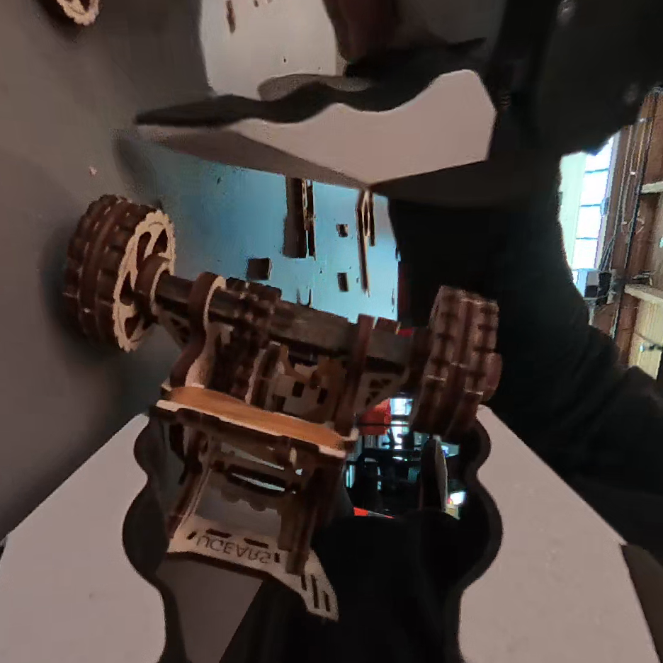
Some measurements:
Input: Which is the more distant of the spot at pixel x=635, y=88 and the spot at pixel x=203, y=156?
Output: the spot at pixel x=635, y=88
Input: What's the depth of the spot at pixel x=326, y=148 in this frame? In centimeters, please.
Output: 16.7 cm
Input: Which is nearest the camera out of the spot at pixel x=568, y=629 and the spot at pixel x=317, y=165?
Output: the spot at pixel x=568, y=629
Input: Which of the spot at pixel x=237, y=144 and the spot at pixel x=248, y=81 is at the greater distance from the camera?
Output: the spot at pixel x=248, y=81
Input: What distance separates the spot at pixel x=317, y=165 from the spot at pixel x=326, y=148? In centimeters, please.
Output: 0.5 cm
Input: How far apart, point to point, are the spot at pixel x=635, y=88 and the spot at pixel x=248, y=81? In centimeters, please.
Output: 14.4 cm
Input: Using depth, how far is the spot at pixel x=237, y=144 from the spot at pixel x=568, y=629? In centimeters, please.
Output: 13.4 cm
